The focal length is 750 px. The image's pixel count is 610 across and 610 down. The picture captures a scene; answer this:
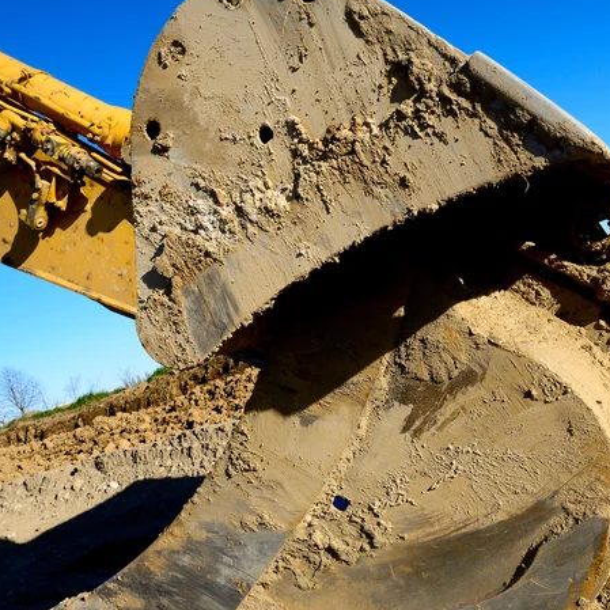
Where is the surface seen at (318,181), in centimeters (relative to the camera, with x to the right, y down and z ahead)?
(4, -36, 216)

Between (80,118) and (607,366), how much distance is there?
2296mm

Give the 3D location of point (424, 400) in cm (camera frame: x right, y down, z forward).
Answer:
(40, 32, 246)

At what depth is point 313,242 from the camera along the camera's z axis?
2187 mm

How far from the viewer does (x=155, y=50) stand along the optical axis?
7.65 feet

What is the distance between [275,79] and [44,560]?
483 cm

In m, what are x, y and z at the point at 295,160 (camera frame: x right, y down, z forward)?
(-0.03, -0.42, 2.19)

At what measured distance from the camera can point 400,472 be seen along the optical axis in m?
2.48

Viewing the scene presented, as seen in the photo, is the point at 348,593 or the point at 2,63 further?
the point at 2,63

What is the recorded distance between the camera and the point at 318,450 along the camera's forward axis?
8.32 ft

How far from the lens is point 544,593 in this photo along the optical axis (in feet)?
7.56

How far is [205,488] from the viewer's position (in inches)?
104

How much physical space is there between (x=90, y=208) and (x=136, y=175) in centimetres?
78

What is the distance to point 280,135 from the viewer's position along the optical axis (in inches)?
86.7

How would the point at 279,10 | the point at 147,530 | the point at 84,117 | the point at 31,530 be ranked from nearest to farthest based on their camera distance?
1. the point at 279,10
2. the point at 84,117
3. the point at 147,530
4. the point at 31,530

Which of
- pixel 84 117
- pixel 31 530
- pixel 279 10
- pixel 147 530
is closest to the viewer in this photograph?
pixel 279 10

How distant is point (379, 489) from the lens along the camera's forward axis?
8.19 ft

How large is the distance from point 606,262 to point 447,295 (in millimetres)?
526

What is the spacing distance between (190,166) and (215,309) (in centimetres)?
45

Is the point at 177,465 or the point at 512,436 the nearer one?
the point at 512,436

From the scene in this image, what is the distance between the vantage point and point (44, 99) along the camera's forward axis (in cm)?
320

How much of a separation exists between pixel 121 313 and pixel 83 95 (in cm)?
97

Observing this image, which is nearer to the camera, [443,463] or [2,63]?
[443,463]
